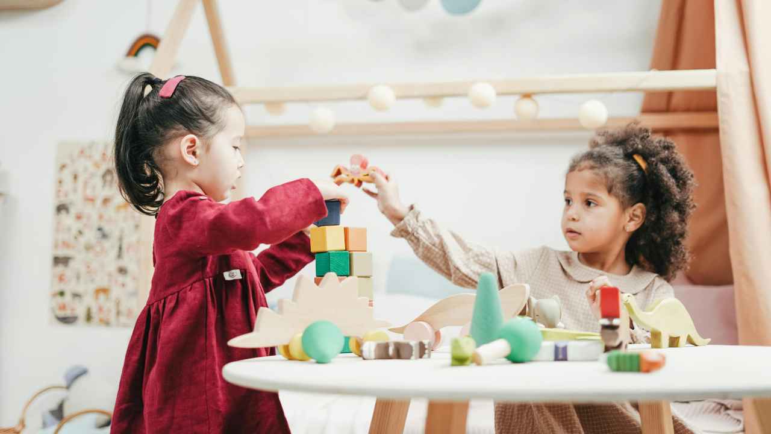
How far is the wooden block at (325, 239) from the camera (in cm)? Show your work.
Opposite edges: (310, 239), (345, 239)
Physical size ≈ 4.7 cm
Size in pixels = 345 − 310 = 35 px
Focal length ≈ 690 px
Distance = focal length × physical size / size in pixels = 690 × 4.7 / 35 = 92.7 cm
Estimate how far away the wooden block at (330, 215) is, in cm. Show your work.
Opposite edges: (327, 200), (327, 226)
Physical size ≈ 3.6 cm
Size in pixels = 226 − 200 = 26 px
Distance = focal length × physical size / size in pixels = 690 × 3.6 / 26 = 95.5 cm
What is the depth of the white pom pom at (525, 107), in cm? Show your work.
Opposite edges: (513, 109), (539, 109)
Physical size ≈ 5.9 cm
Size in pixels = 539 − 513 = 26 px
Distance = focal length × physical size / size in pixels = 690 × 5.9 / 26 = 156.6 cm
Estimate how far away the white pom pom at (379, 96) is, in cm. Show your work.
Opposite edges: (366, 98), (396, 98)
Physical size ≈ 6.8 cm
Size in pixels = 396 − 366 = 30 px
Distance = focal length × physical size / size in pixels = 690 × 6.8 / 30 = 156.4 cm
